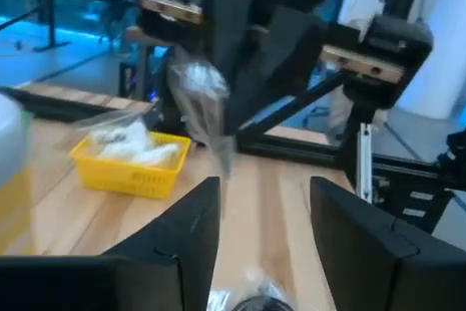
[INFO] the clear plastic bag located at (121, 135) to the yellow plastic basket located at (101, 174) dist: 0.06 m
